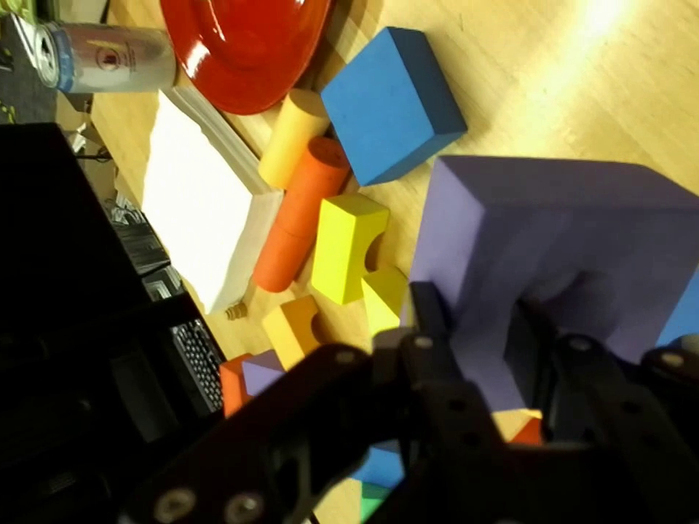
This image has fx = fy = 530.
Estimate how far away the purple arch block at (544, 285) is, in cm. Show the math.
True size ≈ 8.4 cm
Edge pixels: (409, 279), (683, 293)
Size in pixels = √((683 - 409)² + (293 - 279)²) = 274 px
Depth = focal length × true size / size in pixels = 530 × 8.4 / 274 = 16.2 cm
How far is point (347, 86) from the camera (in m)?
0.363
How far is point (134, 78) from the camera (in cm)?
53.5
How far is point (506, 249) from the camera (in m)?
0.142
